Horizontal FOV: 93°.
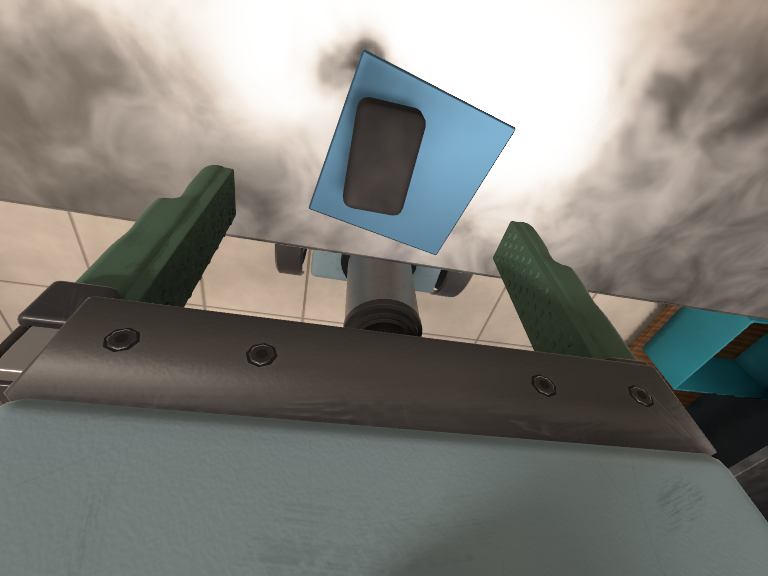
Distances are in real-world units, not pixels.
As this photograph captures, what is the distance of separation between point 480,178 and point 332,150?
0.412 feet

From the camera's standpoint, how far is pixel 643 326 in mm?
1684

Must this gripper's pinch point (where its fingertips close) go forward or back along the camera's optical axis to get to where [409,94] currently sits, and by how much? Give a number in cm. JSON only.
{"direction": "forward", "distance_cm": 11.7}

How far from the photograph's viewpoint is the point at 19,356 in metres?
0.061

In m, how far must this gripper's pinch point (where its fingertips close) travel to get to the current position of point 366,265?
0.661

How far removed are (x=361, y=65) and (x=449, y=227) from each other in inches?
5.93

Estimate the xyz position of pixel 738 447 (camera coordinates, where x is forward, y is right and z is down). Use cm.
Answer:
(175.0, 170.1, 76.5)

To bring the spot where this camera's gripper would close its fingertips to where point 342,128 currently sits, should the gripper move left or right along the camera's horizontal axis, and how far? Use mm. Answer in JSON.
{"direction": "left", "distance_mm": 29}

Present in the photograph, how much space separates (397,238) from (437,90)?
0.127 meters

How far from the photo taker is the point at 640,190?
1.072 feet

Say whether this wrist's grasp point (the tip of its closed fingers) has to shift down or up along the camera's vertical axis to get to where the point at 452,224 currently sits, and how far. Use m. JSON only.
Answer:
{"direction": "up", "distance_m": 0.030}

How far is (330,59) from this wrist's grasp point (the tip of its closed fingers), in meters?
0.171

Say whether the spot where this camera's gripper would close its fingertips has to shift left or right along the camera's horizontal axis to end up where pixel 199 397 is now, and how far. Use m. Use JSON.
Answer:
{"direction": "left", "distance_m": 0.023}

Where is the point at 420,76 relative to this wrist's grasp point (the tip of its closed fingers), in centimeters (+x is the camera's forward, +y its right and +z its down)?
(11.4, 3.0, -12.4)

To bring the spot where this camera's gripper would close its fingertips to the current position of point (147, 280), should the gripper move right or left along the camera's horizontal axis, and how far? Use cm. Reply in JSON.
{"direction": "left", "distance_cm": 5.1}

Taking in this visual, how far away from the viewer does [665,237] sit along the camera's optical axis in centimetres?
36.0

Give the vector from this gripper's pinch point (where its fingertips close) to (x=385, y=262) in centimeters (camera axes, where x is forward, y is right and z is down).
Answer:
(66.0, 0.7, -2.8)

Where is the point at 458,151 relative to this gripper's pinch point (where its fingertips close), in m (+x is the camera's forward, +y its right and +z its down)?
(0.145, 0.063, -0.081)

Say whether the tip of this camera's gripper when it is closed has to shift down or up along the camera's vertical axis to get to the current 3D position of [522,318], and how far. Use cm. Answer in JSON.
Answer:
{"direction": "down", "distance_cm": 4.0}

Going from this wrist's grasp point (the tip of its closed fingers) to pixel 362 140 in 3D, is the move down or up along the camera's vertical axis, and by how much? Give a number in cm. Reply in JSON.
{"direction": "up", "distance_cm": 7.5}
